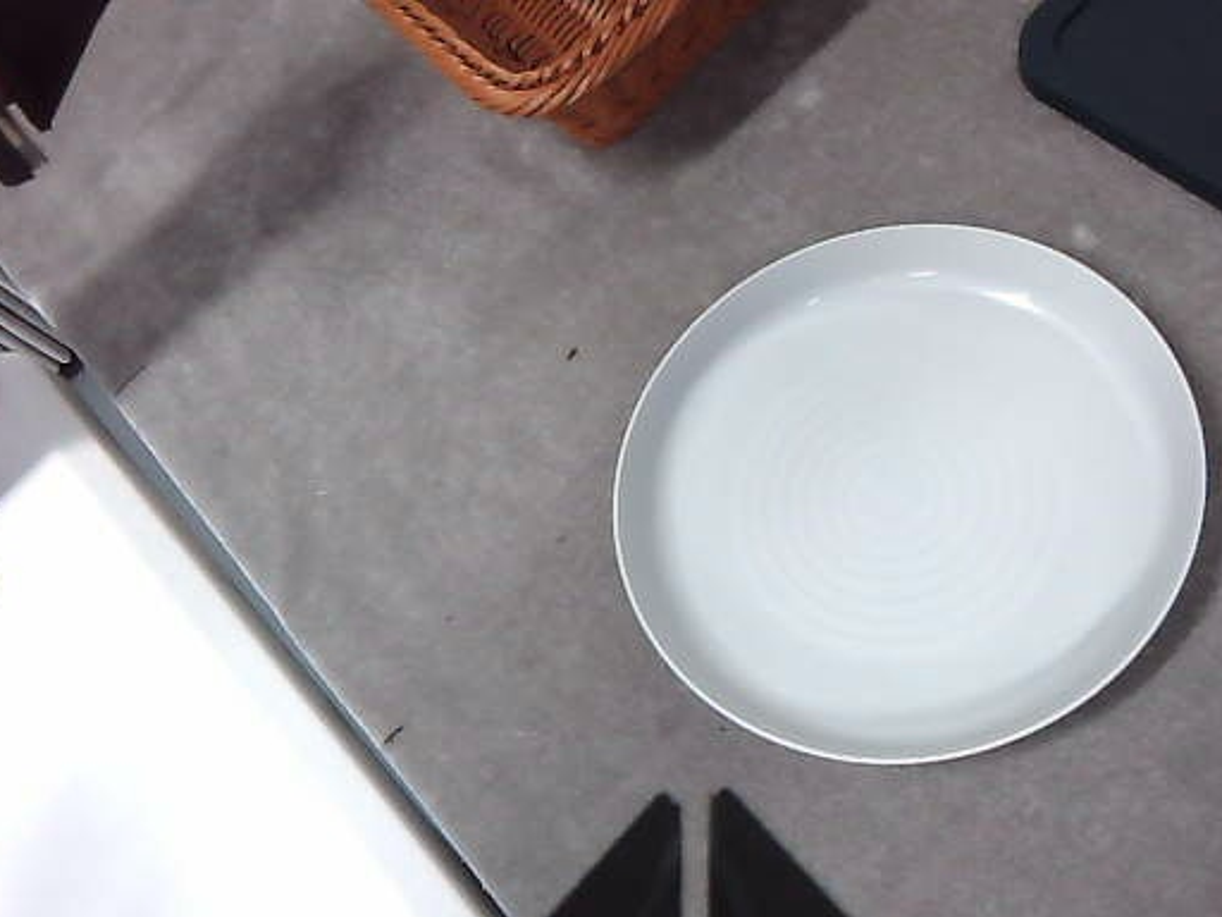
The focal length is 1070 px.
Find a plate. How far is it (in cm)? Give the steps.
Position in the image: (910, 490)
Edge pixels: (614, 494), (1206, 494)
Size in the image = 1206 - 614 = 592 px
True size: about 18.5 cm
Distance = focal length * true size / size in the image = 1070 * 18.5 / 592 = 33.4 cm
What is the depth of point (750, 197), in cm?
41.5
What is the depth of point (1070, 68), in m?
0.387
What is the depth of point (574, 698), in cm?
37.0
